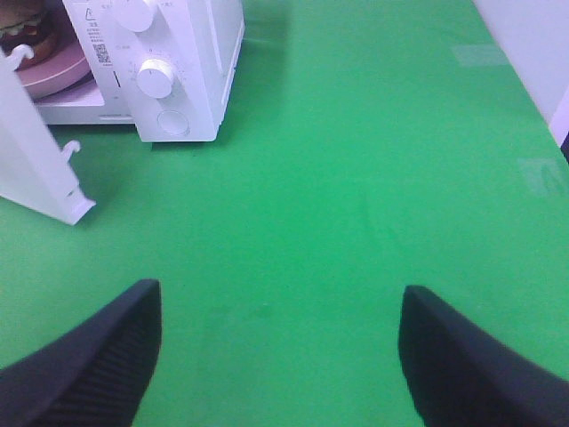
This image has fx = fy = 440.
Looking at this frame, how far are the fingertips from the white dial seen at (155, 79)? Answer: About 38.5cm.
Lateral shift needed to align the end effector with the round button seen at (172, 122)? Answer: 11.9cm left, roughly.
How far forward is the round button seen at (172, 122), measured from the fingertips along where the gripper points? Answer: Looks like 40.5cm.
